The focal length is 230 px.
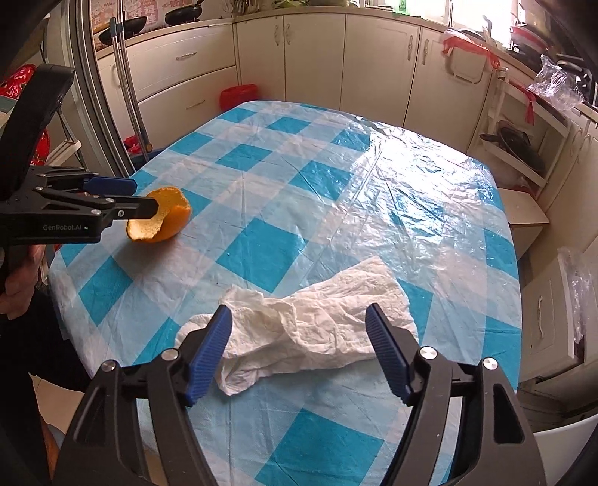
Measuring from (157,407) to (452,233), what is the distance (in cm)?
25.0

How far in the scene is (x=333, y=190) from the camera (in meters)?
0.23

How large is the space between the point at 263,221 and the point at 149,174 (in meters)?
0.20

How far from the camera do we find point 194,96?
101.9cm

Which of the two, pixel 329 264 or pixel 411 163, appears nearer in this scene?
pixel 329 264

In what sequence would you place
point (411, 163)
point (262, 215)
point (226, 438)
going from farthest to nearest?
point (411, 163) → point (262, 215) → point (226, 438)

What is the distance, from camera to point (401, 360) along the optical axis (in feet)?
0.23

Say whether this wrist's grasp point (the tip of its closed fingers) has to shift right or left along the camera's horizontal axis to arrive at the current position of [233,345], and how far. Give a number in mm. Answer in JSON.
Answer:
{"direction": "left", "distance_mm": 37}

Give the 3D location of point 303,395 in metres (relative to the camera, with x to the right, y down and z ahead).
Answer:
(0.003, 0.084, 0.115)

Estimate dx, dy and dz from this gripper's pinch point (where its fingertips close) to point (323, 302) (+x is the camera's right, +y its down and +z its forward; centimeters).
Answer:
(1.4, -0.5, 0.9)

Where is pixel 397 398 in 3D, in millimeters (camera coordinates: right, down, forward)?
(60, 90, 110)

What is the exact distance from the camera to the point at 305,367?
0.394 ft

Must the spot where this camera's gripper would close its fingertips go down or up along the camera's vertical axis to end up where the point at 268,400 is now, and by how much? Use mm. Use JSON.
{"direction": "down", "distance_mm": 51}

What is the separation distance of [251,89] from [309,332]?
1469 millimetres

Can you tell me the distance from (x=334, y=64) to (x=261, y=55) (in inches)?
18.83

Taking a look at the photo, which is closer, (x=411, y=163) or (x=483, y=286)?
(x=483, y=286)

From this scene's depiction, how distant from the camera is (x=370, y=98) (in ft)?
3.17

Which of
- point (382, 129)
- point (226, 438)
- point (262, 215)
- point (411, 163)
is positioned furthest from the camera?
point (382, 129)

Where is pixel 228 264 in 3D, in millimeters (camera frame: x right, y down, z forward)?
(-55, 11, 173)

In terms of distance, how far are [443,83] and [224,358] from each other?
1.23 meters

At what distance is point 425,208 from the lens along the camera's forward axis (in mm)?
212

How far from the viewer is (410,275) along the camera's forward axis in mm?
165

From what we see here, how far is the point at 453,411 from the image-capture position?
0.317ft

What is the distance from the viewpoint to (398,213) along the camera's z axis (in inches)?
8.13

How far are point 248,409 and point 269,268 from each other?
101mm

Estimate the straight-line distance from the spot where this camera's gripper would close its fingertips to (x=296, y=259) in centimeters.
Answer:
5.6

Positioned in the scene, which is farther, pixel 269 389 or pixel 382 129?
pixel 382 129
